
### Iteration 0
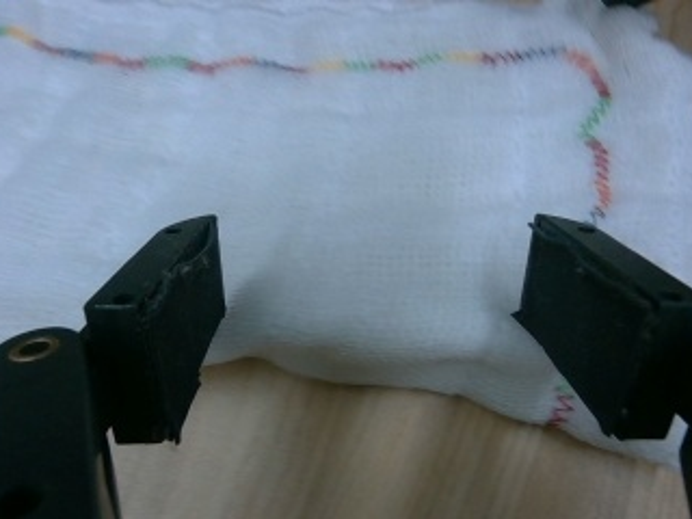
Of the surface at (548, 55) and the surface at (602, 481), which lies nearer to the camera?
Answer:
the surface at (602, 481)

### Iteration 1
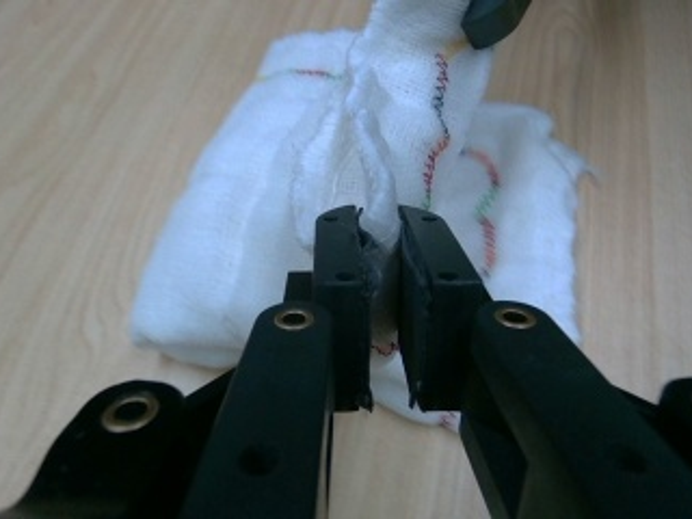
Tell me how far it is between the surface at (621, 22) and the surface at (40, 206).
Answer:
around 29.0 cm
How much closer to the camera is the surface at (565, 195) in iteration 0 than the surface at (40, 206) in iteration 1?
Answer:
9.1 cm
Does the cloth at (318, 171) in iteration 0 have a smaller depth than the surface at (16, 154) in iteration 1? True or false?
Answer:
true
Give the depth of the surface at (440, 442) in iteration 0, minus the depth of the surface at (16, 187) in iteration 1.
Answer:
-10.5 cm
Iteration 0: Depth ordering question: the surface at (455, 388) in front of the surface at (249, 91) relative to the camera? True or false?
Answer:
true
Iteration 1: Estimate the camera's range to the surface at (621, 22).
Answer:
around 23.0 cm
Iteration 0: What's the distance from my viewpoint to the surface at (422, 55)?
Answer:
around 14.3 cm
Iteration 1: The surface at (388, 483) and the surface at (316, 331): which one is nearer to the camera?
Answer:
the surface at (316, 331)
